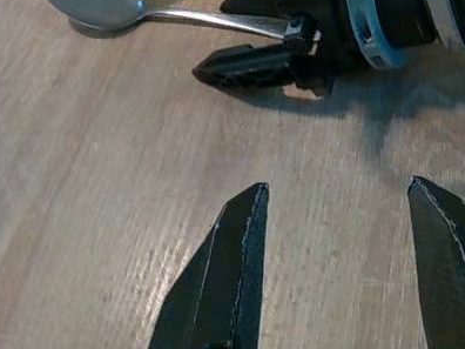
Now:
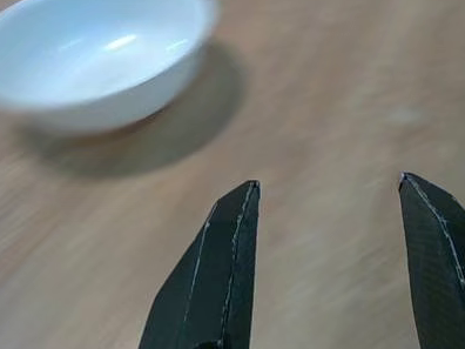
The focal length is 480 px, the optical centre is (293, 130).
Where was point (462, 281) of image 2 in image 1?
on the gripper
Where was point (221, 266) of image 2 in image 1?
on the gripper
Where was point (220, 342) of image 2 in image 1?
on the gripper
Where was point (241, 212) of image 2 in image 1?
on the gripper
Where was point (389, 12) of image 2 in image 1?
out of view
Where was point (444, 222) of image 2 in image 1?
on the gripper
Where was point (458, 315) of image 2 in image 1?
on the gripper
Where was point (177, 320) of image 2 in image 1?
on the gripper
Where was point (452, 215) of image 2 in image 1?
on the gripper
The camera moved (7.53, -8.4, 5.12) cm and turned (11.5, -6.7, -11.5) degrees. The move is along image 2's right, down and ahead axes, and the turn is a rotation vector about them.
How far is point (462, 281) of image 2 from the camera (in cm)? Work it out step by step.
Match in image 1: it moves with the camera, so can't triangulate
Depth by eye ≈ 7.3 cm
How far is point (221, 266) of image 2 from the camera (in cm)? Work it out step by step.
Match in image 1: it moves with the camera, so can't triangulate
Depth by eye ≈ 7.6 cm
